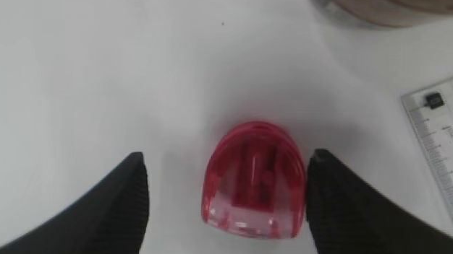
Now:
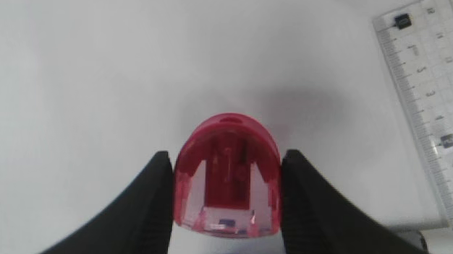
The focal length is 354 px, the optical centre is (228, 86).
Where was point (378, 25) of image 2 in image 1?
[407, 105]
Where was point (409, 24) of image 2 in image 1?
[442, 103]
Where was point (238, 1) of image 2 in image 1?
[257, 80]
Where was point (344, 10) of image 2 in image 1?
[369, 89]
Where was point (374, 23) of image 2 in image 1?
[403, 102]
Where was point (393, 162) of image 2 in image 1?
hidden
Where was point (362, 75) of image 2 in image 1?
[394, 157]
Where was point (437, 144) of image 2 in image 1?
out of view
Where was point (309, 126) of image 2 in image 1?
hidden
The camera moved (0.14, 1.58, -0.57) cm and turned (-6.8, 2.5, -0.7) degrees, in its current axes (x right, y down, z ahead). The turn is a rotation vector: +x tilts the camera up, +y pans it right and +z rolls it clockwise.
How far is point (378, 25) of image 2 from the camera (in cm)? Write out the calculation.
Same point in image 1: (407, 105)
Lens distortion: small
Without the rotation = (407, 105) rotated by (6.8, -2.5, 0.7) degrees = (388, 65)
Shift in y = 65 - 25 = 40 px
Pixels from centre = 65 - 86 = -21 px
Depth = (focal length × move down - pixels from centre × move ahead) / shift = (354 × 1.58 - (-21) × (-0.57)) / 40 = (559.32 - 11.97) / 40 = 547.35 / 40 = 13.7 cm
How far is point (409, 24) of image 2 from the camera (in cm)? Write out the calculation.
Same point in image 1: (442, 103)
Lens distortion: small
Without the rotation = (442, 103) rotated by (6.8, -2.5, 0.7) degrees = (422, 63)
Shift in y = 63 - 24 = 39 px
Pixels from centre = 63 - 86 = -23 px
Depth = (focal length × move down - pixels from centre × move ahead) / shift = (354 × 1.58 - (-23) × (-0.57)) / 39 = (559.32 - 13.11) / 39 = 546.21 / 39 = 14.0 cm
